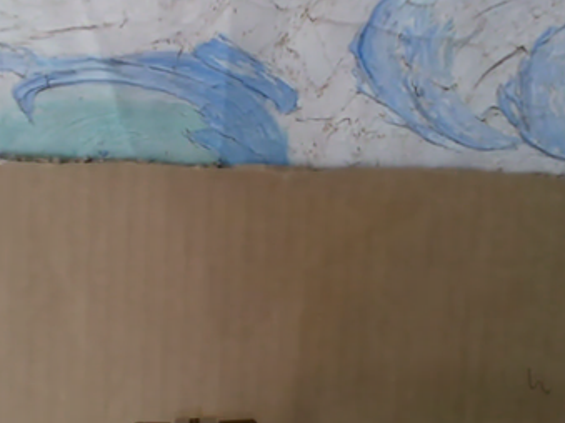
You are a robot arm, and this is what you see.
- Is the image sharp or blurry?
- Somewhat blurry
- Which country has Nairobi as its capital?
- Kenya
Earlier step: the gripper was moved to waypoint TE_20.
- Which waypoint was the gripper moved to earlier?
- TE_20
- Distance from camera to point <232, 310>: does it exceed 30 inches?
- No
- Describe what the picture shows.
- A plain brown surface that looks like cardboard fills the lower part of the view, with a white sheet or surface bearing blue swirls, a pale green patch and thin brown lines above it.
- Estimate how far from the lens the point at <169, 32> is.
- 12.2 inches
